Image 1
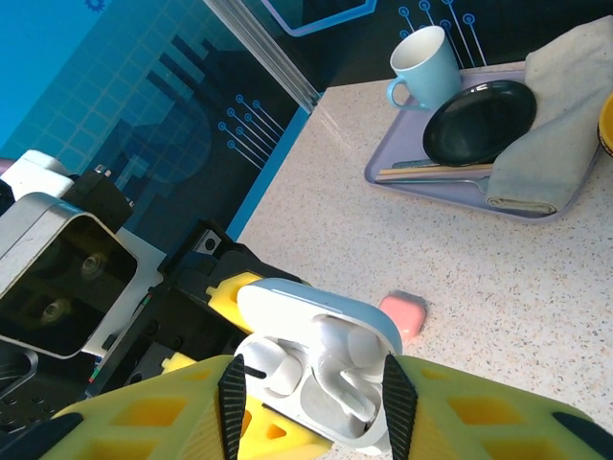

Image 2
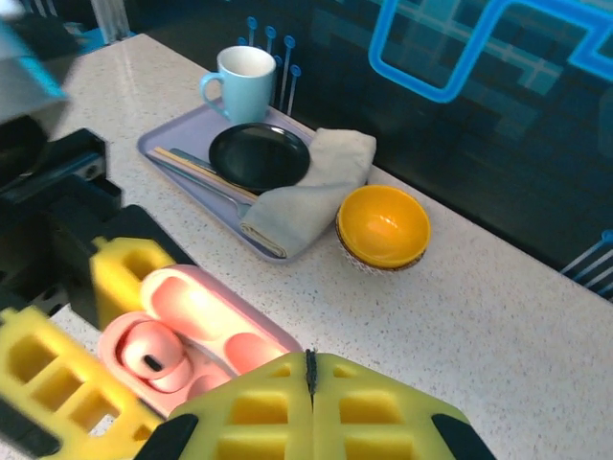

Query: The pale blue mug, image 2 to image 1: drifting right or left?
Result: right
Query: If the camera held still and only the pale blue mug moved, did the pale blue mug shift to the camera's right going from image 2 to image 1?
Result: yes
